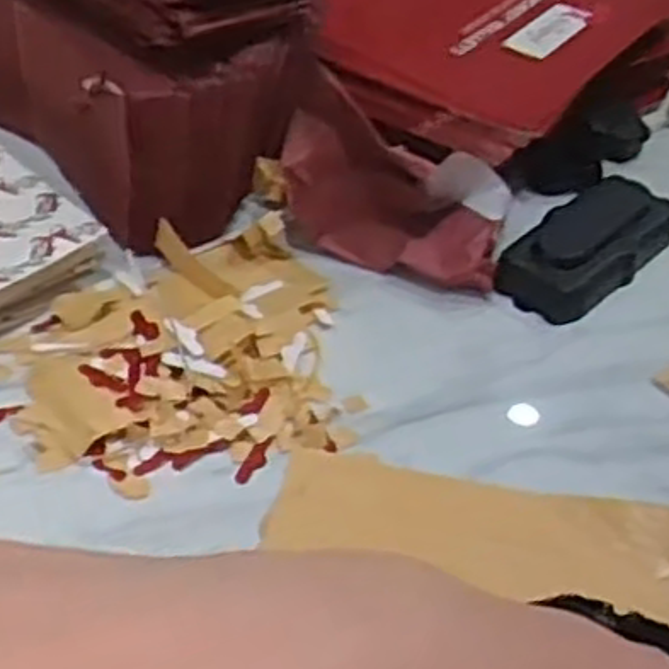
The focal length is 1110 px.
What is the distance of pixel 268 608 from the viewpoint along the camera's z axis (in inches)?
6.66

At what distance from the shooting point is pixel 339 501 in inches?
18.37

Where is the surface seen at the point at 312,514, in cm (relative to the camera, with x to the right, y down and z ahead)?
(-0.9, 7.5, 46.2)

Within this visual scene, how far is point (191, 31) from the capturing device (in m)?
0.503

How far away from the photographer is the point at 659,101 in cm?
70.4

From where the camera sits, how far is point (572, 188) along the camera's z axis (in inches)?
24.74

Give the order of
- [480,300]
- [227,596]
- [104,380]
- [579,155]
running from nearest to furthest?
[227,596] < [104,380] < [480,300] < [579,155]

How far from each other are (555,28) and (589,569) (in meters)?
0.337

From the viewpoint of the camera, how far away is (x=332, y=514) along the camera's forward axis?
0.463 m

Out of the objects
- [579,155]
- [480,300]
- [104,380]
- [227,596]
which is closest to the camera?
[227,596]

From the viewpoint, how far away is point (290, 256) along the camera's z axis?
0.576 metres

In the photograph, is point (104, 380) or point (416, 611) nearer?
point (416, 611)

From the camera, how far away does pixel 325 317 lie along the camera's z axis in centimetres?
53.8

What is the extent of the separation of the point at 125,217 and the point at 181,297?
2.53 inches

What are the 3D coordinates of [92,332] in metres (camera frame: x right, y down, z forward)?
(-0.114, -0.001, 0.521)

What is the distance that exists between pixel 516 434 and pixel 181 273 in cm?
17.9

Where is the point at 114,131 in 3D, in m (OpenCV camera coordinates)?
(-0.105, -0.096, 0.530)

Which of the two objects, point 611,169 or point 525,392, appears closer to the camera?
point 525,392

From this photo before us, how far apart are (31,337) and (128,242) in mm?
76

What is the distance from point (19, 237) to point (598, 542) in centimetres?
29.7

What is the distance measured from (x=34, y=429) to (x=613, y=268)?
29.2 centimetres

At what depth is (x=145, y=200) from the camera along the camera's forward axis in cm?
54.4

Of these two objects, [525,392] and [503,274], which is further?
[503,274]
